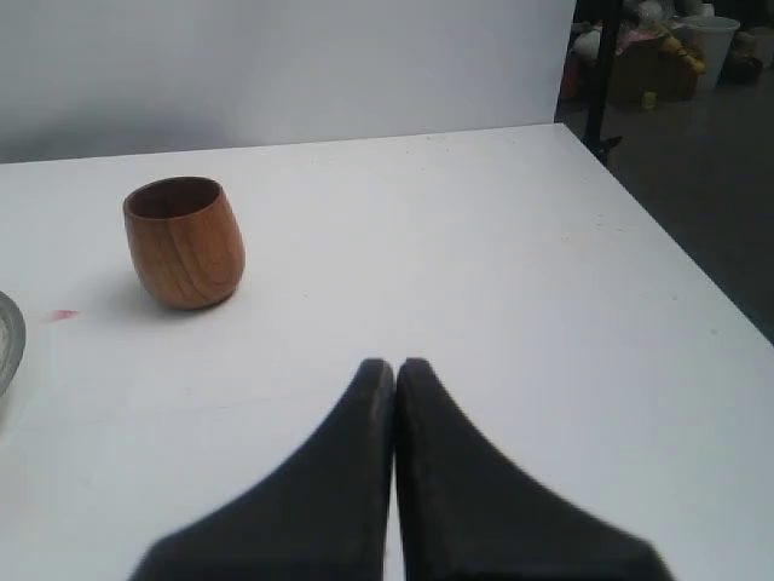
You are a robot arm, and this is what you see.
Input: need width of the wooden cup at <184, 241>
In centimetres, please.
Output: 7.2
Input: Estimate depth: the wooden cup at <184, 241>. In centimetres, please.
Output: 39.1
